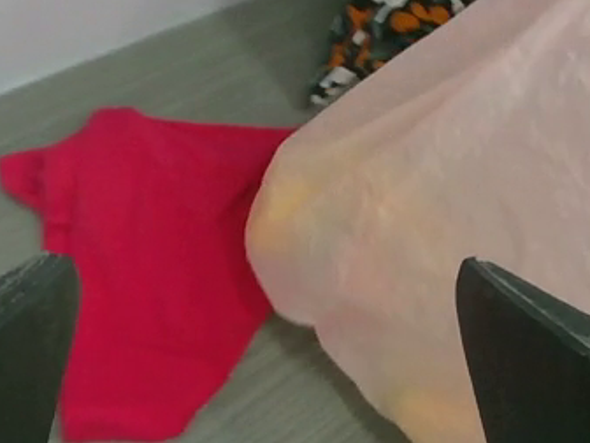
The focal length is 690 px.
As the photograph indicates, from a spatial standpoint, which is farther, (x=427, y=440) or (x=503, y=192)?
(x=427, y=440)

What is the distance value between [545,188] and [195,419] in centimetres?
31.2

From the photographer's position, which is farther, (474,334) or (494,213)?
(494,213)

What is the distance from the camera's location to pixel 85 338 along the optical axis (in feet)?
1.62

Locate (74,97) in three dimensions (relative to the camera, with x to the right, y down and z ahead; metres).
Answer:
(-0.191, -0.107, 0.586)

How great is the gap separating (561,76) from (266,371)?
33.4 cm

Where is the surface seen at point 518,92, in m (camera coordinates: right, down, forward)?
(0.096, -0.055, 0.294)

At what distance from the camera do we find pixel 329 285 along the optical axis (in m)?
0.43

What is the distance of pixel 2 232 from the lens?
52.6 centimetres

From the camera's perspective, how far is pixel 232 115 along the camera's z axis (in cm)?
62.2

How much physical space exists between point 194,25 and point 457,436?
43.3 centimetres

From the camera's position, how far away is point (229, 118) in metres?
0.62

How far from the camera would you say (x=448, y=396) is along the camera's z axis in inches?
16.62

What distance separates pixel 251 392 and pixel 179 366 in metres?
0.06

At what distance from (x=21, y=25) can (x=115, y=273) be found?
204 mm

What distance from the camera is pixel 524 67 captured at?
0.29 metres

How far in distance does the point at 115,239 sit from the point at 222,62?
214 mm

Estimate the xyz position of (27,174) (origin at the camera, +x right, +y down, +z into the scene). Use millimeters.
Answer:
(-212, -37, 539)

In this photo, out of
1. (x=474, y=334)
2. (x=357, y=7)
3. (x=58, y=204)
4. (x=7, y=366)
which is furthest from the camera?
(x=357, y=7)

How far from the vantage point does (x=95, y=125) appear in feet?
1.84

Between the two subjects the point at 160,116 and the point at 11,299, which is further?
the point at 160,116

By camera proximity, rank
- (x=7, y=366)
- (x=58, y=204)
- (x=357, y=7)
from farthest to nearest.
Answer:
1. (x=357, y=7)
2. (x=58, y=204)
3. (x=7, y=366)

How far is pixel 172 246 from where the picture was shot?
0.53 metres
